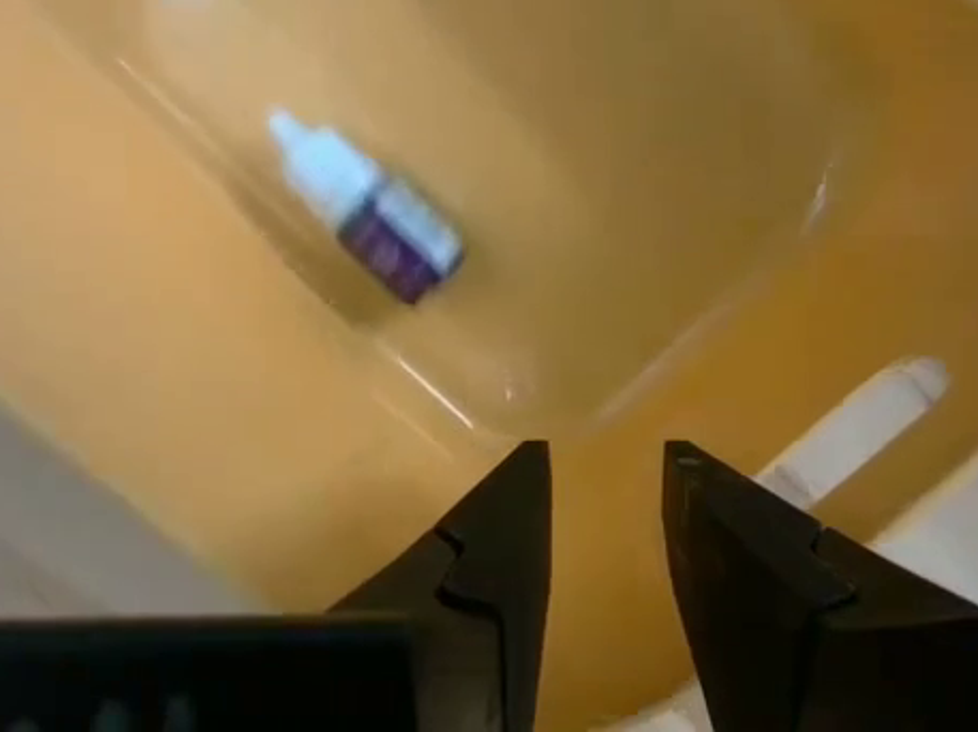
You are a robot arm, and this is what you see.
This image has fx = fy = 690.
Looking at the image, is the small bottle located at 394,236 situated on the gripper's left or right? Left
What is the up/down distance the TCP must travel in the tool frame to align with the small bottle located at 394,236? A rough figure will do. 26 mm up
